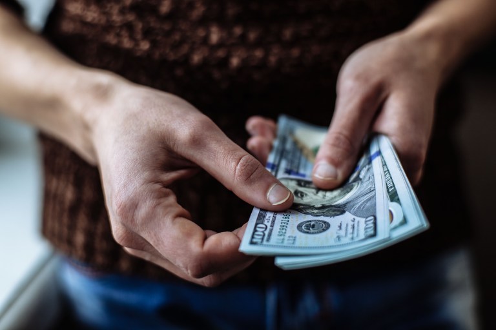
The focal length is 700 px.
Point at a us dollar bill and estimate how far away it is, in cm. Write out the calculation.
Location: (336, 209)
Endpoints: (251, 214), (415, 196)
Size in the image = sqrt((415 - 251)^2 + (214 - 196)^2) = 165 px
Real size ≈ 7.5 cm
Distance from the camera = focal length * real size / size in the image = 700 * 7.5 / 165 = 31.8 cm
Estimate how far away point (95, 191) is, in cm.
41.6
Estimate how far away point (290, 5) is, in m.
0.39
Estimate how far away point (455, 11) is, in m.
0.41
